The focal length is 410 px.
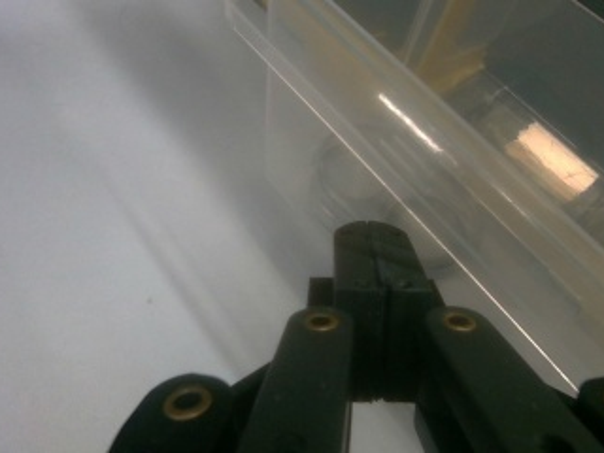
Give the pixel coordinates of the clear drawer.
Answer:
[495,178]

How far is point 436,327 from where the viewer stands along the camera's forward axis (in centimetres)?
6.6

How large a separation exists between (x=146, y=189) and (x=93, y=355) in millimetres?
66

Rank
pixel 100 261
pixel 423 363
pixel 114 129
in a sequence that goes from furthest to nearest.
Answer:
1. pixel 114 129
2. pixel 100 261
3. pixel 423 363

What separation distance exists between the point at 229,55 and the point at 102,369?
0.16 m

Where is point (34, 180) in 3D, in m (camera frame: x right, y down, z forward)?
(-0.104, -0.018, 0.167)

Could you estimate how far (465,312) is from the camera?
70 mm

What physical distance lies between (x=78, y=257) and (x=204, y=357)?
5.9 cm

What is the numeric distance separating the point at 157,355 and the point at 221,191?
0.229 feet

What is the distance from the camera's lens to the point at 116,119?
187 mm

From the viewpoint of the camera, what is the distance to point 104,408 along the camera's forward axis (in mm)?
130

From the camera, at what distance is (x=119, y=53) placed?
209 mm

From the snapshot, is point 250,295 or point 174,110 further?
point 174,110

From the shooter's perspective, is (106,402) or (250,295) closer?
(106,402)

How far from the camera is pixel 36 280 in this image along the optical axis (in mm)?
147

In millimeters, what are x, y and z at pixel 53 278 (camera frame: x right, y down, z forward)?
(-86, 18, 148)

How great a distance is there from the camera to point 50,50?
20.4 cm

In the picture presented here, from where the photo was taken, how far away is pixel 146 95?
0.646 ft
